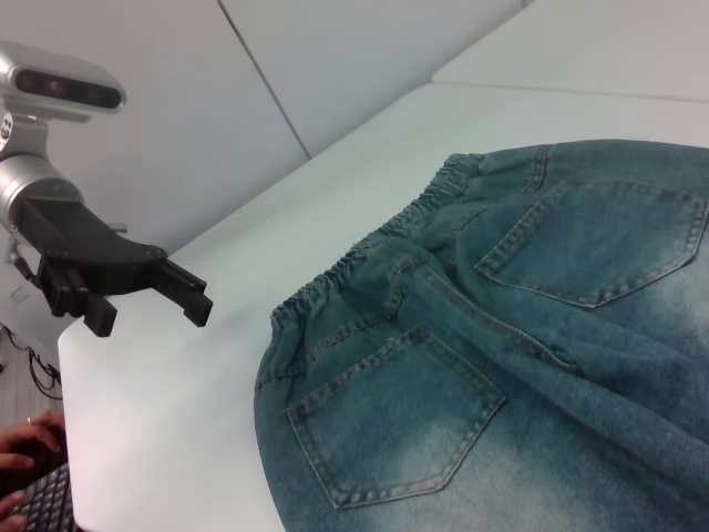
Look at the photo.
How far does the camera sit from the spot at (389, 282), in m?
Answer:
0.564 meters.
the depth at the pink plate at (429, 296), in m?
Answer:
I can't find the pink plate in this picture.
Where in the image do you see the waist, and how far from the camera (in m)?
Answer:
(366, 249), 0.628 meters
